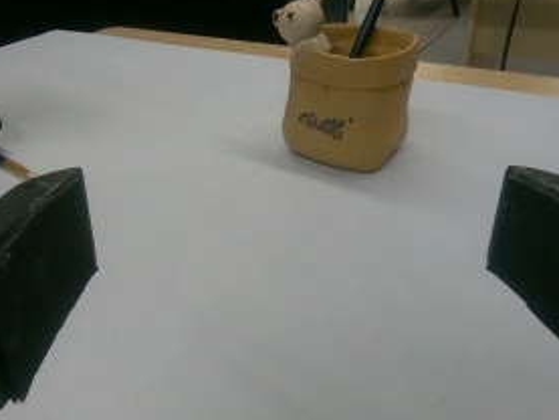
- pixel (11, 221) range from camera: 6.8 cm
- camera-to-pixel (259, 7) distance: 149.5 cm
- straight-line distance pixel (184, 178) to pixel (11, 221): 23.5 cm
